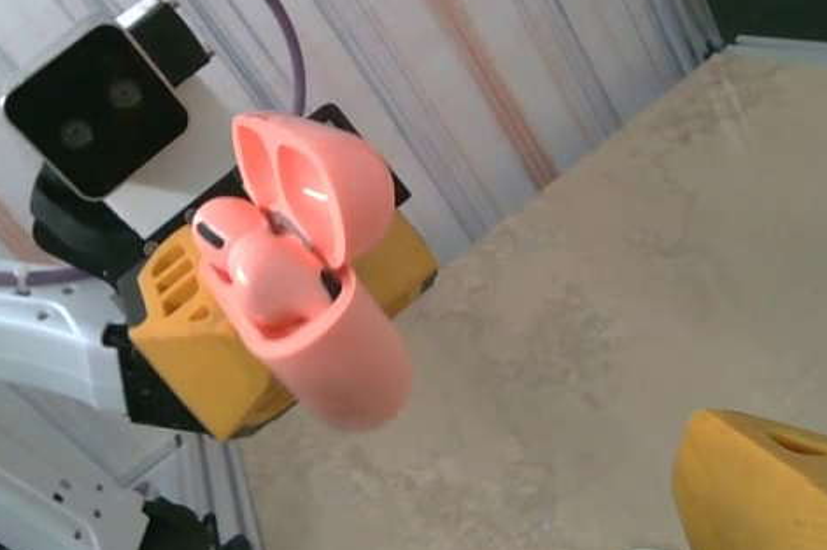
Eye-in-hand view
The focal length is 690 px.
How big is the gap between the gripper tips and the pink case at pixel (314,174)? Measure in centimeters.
The Euclidean distance from the gripper fingertips to the pink case at pixel (314,174) is 4.2 cm.
